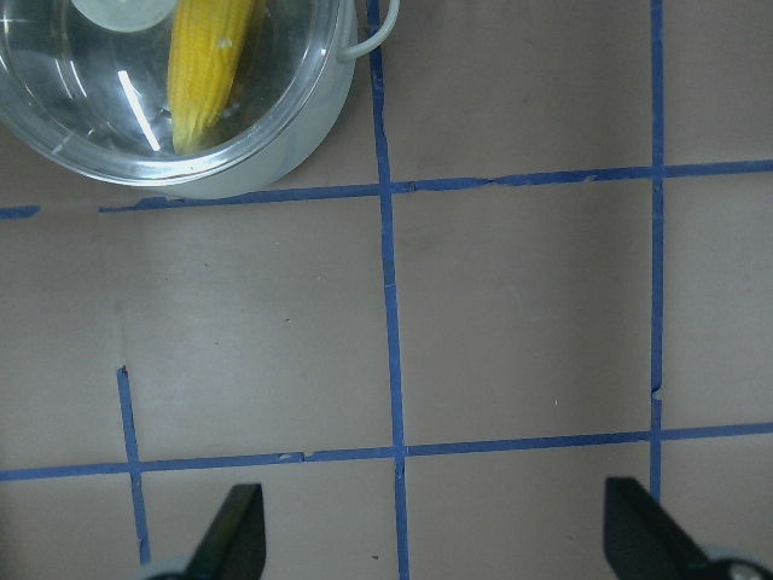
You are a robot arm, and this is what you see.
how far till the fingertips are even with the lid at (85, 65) 9.6 in.
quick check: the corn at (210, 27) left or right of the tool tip Left.
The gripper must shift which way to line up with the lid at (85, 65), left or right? Left.
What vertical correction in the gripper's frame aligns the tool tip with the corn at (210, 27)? Up by 8.1 in.
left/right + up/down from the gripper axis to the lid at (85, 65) Left by 8.7 in and up by 7.3 in.
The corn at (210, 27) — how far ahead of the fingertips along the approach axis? 9.2 in.
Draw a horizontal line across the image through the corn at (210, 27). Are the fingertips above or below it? Below.
